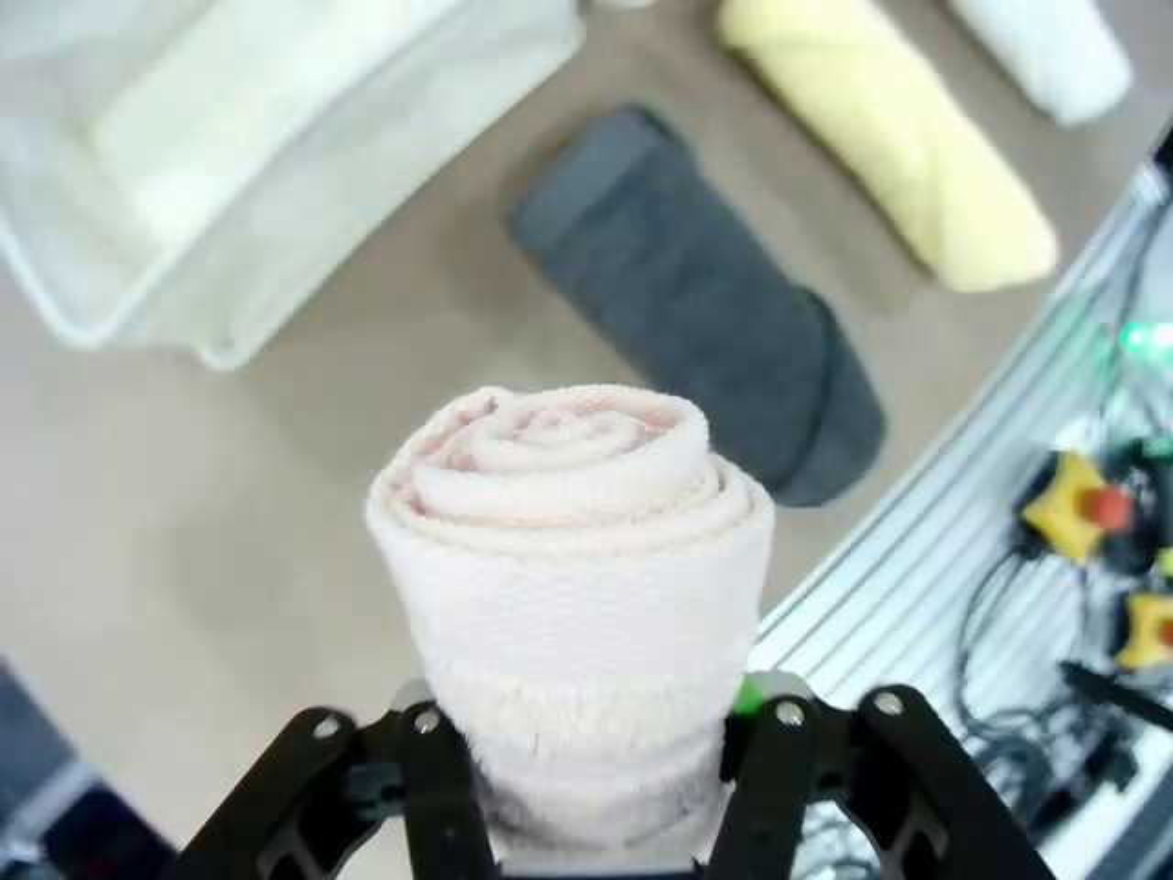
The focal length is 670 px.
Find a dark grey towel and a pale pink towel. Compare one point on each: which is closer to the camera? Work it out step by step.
Dark grey towel: pixel (620, 224), depth ~ 28.0 cm
Pale pink towel: pixel (572, 545), depth ~ 9.1 cm
Depths: 9.1 < 28.0
Closer to the camera: pale pink towel
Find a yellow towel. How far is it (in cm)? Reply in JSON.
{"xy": [853, 77], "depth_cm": 28.6}
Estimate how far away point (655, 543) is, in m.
0.09
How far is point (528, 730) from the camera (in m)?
0.10
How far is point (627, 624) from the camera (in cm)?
9.2
